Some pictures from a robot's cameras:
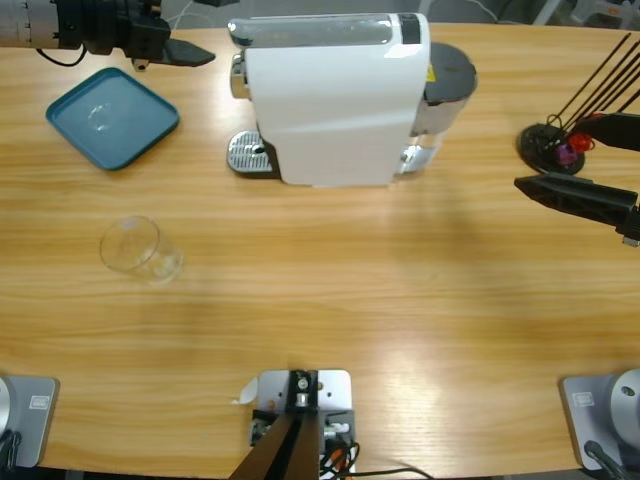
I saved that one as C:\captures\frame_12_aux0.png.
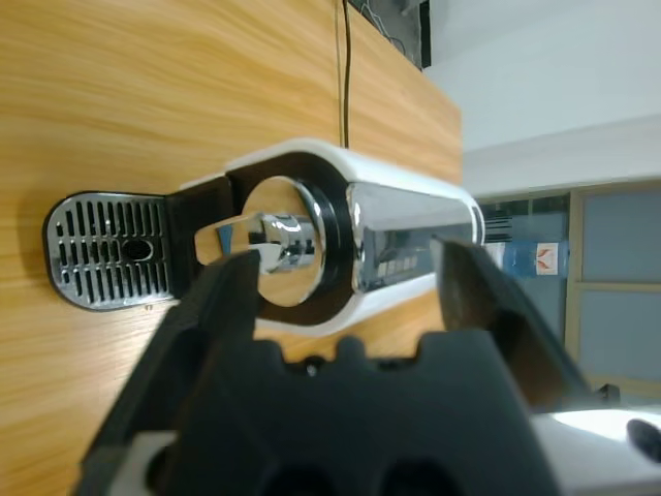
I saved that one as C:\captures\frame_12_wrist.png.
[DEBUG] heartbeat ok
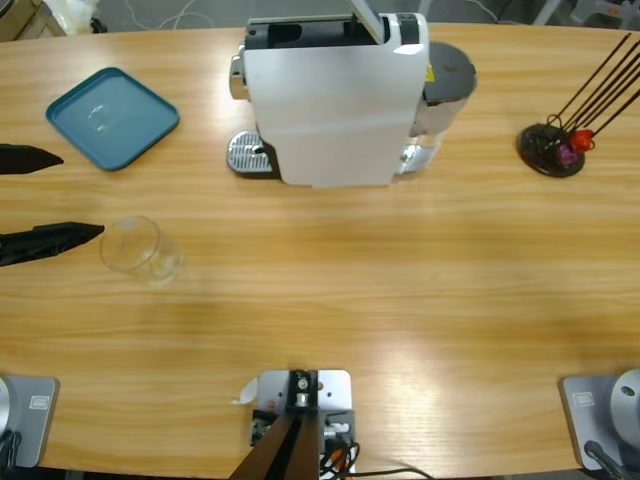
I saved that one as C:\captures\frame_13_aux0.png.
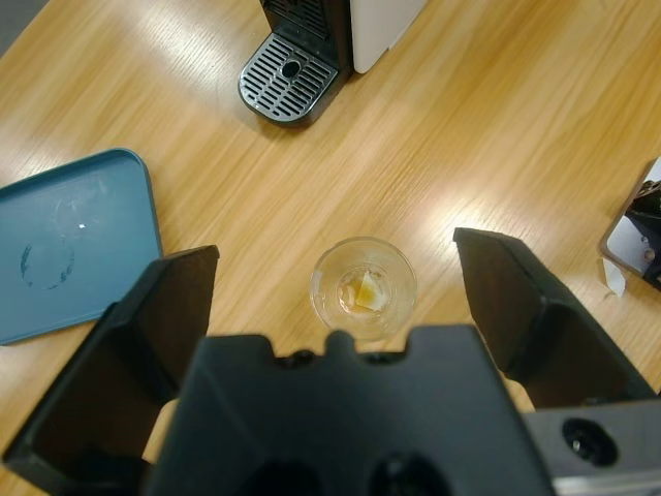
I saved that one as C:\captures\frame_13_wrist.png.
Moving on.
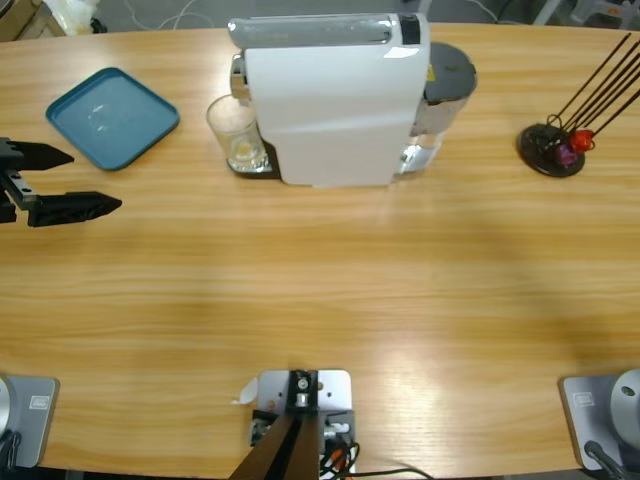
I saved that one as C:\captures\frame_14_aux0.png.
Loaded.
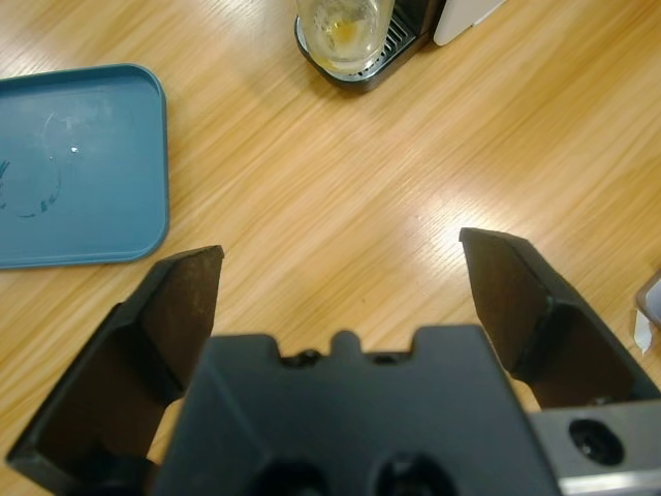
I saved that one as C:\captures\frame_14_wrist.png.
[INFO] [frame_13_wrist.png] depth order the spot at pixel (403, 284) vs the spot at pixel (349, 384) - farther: The spot at pixel (403, 284).
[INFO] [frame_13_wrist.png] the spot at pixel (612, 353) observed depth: 65 mm.
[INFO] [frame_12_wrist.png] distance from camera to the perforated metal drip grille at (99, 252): 210 mm.
